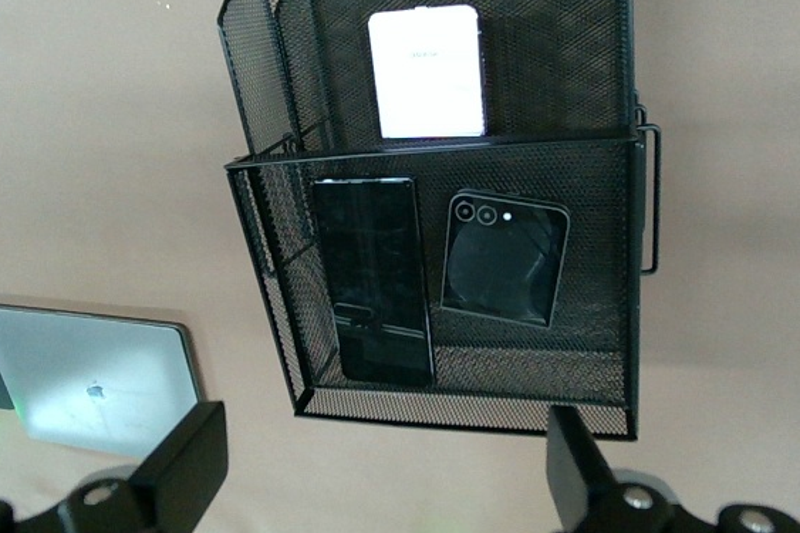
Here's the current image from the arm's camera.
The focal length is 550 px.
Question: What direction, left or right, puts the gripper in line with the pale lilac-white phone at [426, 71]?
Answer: Right, I think.

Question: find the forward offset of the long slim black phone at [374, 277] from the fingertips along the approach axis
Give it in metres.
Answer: Around 0.203 metres to go.

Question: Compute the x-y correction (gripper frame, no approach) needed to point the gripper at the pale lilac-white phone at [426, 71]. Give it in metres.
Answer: Aligning the claw with the pale lilac-white phone at [426, 71] in the gripper frame takes 0.012 metres to the right and 0.132 metres up.

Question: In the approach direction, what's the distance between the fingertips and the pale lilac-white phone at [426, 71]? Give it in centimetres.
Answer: 21.0 centimetres along the approach axis.

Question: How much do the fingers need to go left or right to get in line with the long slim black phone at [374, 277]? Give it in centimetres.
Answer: 2.3 centimetres to the left, approximately.

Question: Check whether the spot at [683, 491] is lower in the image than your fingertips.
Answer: Yes.

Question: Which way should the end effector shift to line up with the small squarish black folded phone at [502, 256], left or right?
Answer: For the small squarish black folded phone at [502, 256], it's right.

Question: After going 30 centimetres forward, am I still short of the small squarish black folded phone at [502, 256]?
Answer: no

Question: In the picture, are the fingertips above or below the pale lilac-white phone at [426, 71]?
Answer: The fingertips appear below the pale lilac-white phone at [426, 71] in the picture.

